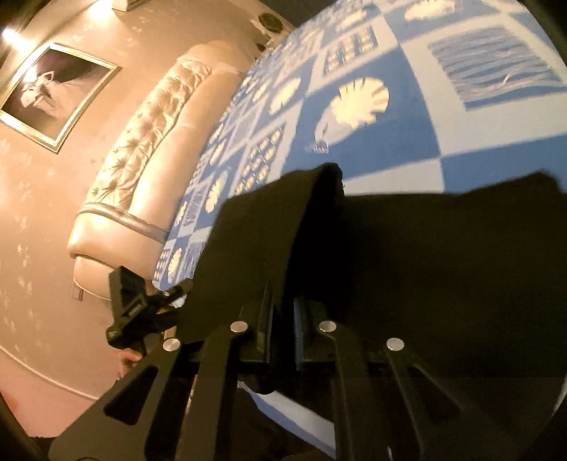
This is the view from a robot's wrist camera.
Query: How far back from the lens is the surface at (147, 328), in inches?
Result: 10 in
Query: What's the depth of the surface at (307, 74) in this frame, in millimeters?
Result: 436 mm
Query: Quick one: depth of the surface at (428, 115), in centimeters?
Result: 15 cm
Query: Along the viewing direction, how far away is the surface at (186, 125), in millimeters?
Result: 1076 mm
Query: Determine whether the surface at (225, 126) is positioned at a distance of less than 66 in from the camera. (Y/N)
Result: Y
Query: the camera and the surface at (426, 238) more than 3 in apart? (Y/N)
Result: Y
